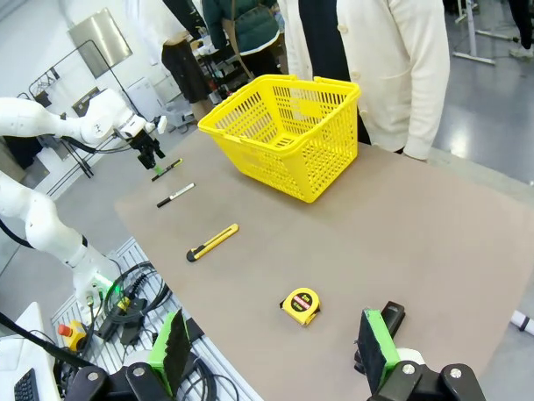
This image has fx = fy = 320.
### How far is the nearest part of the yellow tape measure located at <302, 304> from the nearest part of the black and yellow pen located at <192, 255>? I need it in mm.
242 mm.

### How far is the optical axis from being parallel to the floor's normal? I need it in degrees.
49 deg.

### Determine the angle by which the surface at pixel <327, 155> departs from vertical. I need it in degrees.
8 deg.

